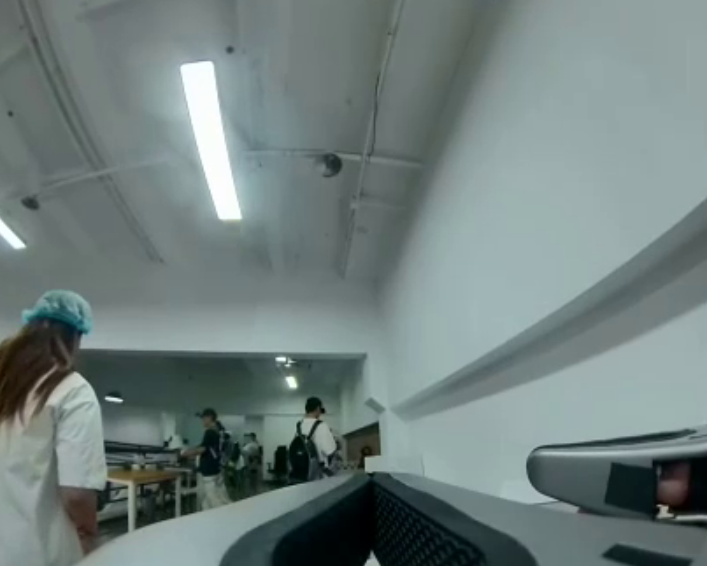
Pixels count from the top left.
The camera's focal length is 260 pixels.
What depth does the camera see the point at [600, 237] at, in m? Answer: 0.577
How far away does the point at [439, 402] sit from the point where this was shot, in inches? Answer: 68.4
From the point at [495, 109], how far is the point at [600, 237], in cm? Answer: 86.5
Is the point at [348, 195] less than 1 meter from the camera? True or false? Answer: false
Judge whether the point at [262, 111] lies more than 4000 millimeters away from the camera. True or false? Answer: false
